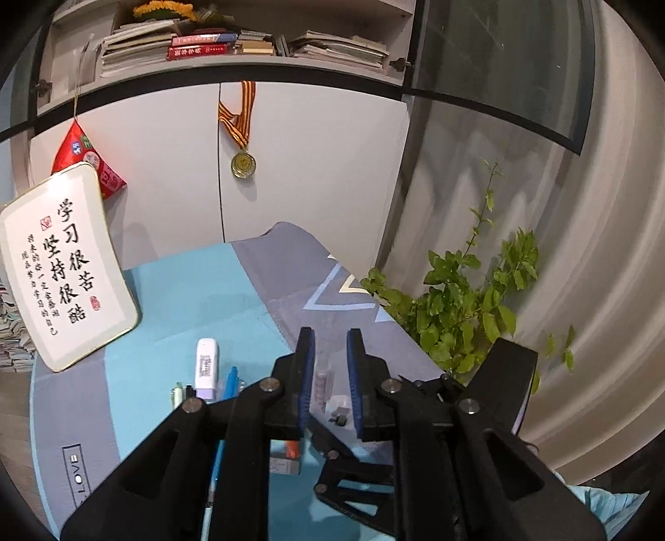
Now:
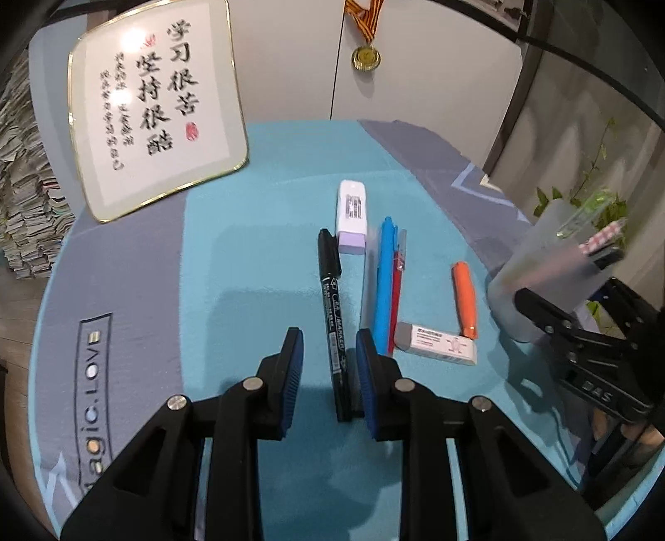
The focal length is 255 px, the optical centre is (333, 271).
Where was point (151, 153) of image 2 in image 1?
[72, 322]
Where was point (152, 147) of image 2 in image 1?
[72, 318]
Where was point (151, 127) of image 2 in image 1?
[67, 302]
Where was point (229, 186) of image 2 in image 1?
[129, 344]
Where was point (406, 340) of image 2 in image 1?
hidden
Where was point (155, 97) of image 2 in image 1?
[63, 276]
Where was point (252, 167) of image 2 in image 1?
[145, 321]
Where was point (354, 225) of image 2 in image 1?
[205, 382]
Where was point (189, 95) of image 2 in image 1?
[86, 273]
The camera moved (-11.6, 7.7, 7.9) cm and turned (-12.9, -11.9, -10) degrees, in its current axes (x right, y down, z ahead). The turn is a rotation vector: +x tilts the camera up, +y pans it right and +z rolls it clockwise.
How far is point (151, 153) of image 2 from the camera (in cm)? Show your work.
In image 1: (72, 322)
Lens distortion: too large to triangulate
Estimated depth ≈ 18.6 cm
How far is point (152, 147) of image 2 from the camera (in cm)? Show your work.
In image 1: (72, 318)
Lens distortion: too large to triangulate
Estimated depth ≈ 18.5 cm
